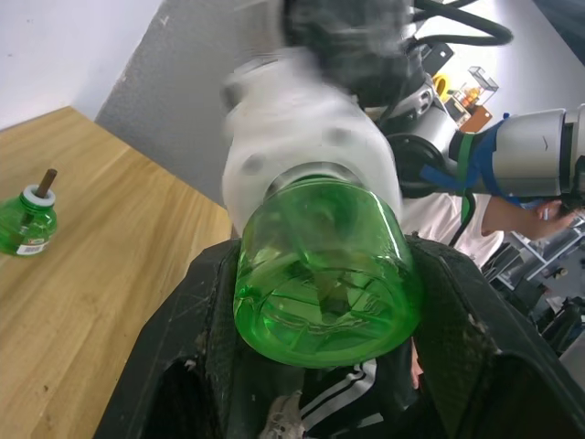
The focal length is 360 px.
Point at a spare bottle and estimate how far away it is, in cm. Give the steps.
Pixel: (25, 217)
Edge pixels: (28, 186), (28, 256)
Span in pixels = 256 - 186 = 70 px
True span ≈ 5.8 cm
Distance = focal length × true span / span in pixels = 360 × 5.8 / 70 = 29.8 cm
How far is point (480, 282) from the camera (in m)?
0.071
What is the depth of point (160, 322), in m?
0.064
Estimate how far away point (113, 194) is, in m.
0.438
